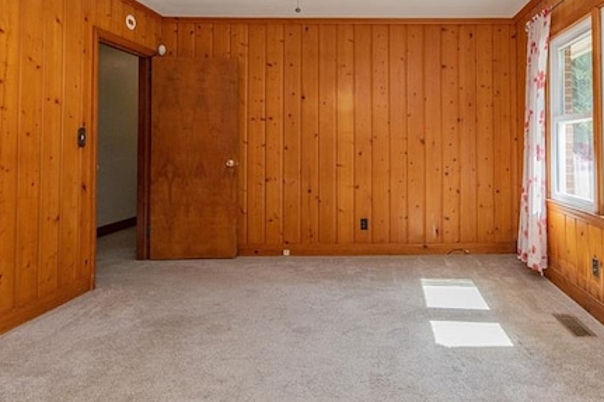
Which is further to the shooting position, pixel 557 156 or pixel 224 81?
pixel 224 81

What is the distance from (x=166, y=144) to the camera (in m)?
4.17

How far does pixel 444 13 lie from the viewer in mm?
3768

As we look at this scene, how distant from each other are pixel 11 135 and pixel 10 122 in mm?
79

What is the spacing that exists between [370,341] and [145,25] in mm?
3563

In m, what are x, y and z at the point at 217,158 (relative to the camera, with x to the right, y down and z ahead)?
(-0.84, -0.44, 4.16)

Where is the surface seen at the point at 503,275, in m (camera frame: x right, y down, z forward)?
(1.77, 0.64, 3.38)

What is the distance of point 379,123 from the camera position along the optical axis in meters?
4.14

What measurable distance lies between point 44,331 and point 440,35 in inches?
163

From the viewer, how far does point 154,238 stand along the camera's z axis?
13.9 ft

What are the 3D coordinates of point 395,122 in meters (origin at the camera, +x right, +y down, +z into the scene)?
(1.01, -0.84, 4.12)

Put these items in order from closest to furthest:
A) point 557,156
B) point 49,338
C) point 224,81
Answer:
point 49,338 < point 557,156 < point 224,81

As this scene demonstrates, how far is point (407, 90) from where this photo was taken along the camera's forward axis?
4.07 metres

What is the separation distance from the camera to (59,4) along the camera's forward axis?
297 centimetres

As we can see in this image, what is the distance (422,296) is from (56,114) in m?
3.00

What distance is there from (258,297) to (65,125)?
1924 millimetres

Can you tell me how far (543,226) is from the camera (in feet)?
10.5

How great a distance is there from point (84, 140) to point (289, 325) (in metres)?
2.19

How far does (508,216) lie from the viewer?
4.03 m

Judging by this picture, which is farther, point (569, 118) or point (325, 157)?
point (325, 157)

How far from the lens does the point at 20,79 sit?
272 cm

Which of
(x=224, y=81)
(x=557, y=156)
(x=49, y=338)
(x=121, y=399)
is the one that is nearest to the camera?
(x=121, y=399)

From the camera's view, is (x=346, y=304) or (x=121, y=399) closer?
(x=121, y=399)
